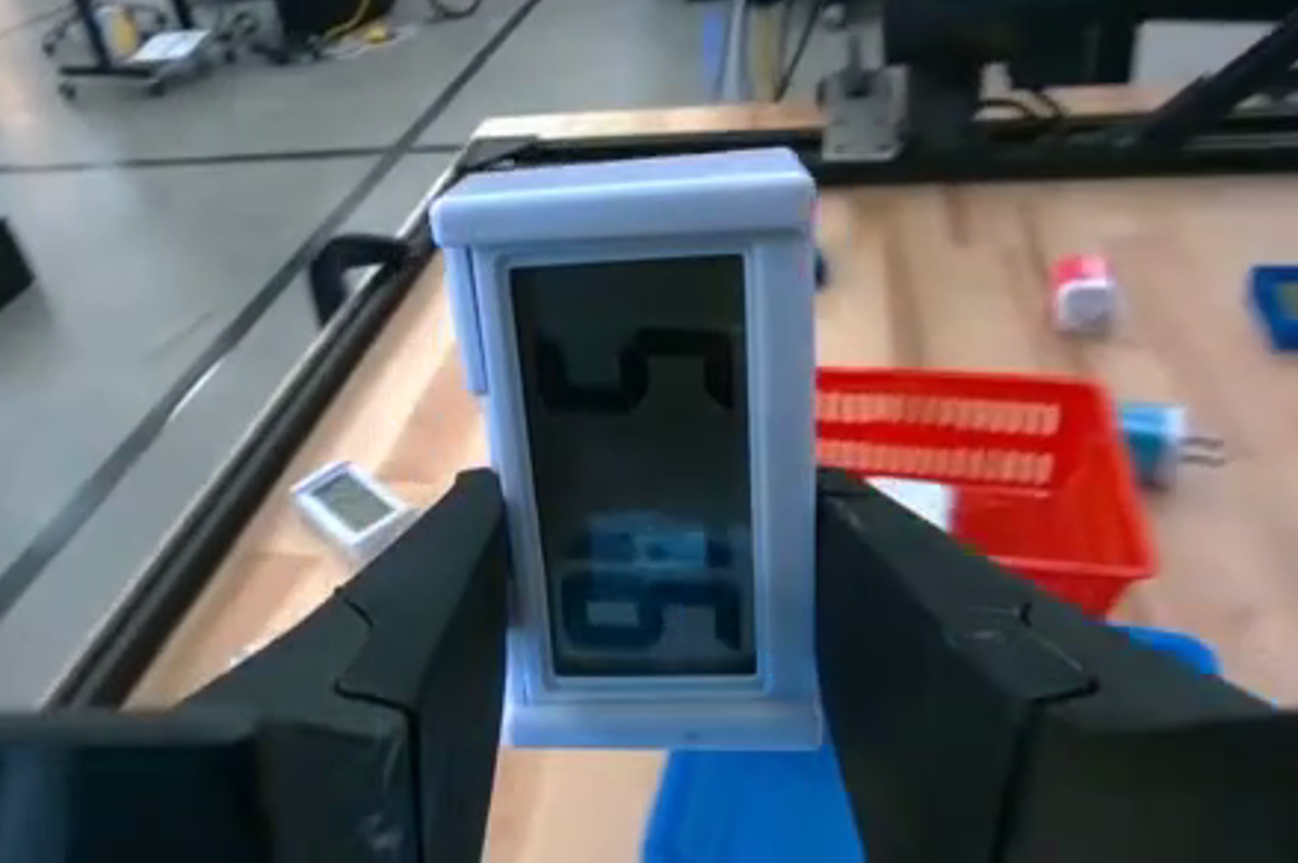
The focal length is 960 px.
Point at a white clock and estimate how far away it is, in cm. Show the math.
Location: (625, 261)
Edge pixels: (491, 452), (811, 448)
Apparent size = √((811 − 491)² + (452 − 448)²) = 320 px
Actual size ≈ 3.2 cm
Distance = focal length × actual size ÷ apparent size = 960 × 3.2 ÷ 320 = 9.6 cm
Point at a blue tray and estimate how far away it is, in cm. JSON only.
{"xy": [749, 805], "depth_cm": 31.7}
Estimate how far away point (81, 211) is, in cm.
308.4
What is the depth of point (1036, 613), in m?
0.07
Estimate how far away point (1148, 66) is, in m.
0.91
